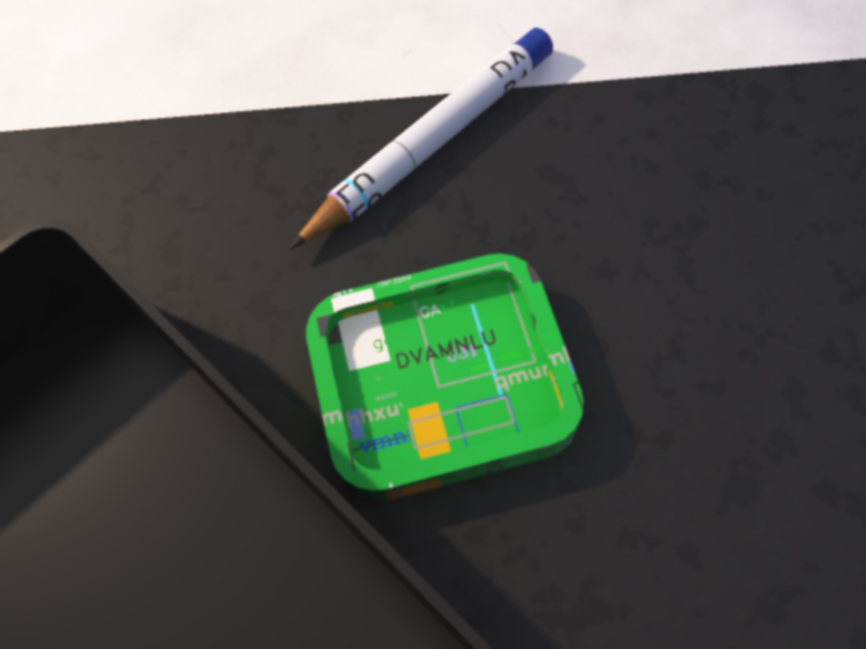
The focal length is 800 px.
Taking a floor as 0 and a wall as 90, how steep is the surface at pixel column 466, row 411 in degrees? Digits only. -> 0
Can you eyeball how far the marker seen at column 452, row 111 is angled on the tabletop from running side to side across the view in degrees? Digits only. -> 45
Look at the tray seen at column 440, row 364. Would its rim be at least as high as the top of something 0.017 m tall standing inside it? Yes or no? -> no
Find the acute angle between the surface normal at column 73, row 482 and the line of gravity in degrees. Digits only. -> 0
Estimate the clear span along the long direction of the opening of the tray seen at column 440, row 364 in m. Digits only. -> 0.073
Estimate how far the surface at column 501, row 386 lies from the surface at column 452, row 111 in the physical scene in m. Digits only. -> 0.119
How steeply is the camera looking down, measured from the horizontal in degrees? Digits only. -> 64
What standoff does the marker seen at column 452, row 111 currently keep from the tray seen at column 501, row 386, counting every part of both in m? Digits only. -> 0.030
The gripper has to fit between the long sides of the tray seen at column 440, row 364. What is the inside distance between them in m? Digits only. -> 0.062
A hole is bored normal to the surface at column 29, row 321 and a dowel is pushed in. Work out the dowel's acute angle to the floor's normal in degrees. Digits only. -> 90
